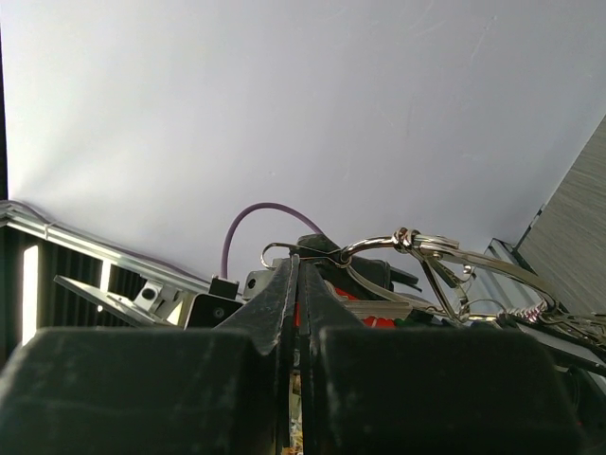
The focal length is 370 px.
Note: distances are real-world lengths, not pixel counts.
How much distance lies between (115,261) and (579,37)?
2.827ft

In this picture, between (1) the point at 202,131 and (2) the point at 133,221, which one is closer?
(1) the point at 202,131

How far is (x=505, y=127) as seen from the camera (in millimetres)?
566

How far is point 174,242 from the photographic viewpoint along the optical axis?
0.740 m

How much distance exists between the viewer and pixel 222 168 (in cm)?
66.5

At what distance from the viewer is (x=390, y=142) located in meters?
0.605

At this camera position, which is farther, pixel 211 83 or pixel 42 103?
pixel 42 103

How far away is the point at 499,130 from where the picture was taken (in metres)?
0.570

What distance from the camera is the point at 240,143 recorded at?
642 millimetres

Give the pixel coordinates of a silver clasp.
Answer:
(379,245)

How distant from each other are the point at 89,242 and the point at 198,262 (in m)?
0.225

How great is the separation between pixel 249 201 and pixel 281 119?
0.525 feet

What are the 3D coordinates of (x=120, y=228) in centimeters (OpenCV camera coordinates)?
(-37.2, 0.4, 74.7)

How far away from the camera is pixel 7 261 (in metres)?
2.450

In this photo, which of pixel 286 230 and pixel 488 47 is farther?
pixel 286 230

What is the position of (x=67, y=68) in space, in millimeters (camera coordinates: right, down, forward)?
(-409, -273, 633)

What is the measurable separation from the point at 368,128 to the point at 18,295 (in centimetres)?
290.8

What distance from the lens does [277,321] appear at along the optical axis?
8.5 centimetres
